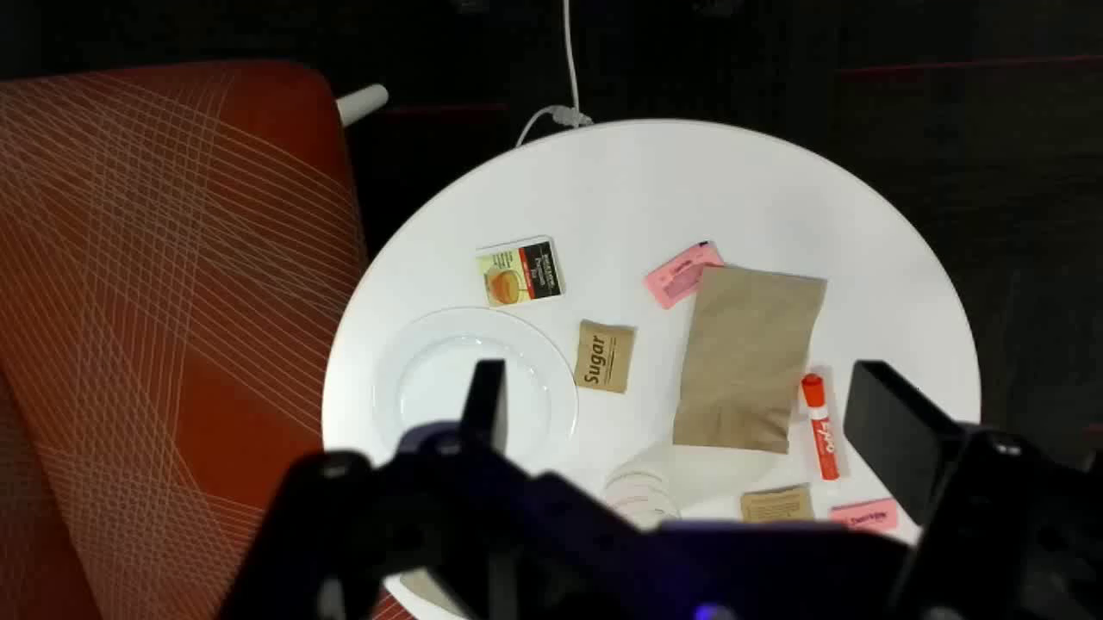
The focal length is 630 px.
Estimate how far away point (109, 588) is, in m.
1.028
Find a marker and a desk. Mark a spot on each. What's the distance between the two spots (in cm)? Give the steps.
Marker: at (819, 427), depth ≈ 56.5 cm
Desk: at (638, 195), depth ≈ 51.0 cm
Gap across the image ≈ 26.0 cm
Depth gap = 56.5 − 51.0 = 5.5 cm
Distance = √(gap across the image² + depth gap²) = √(26.0² + 5.5²) = 26.6 cm
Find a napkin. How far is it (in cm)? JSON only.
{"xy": [750, 353], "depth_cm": 54.5}
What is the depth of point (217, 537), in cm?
98.4
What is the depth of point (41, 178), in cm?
79.7
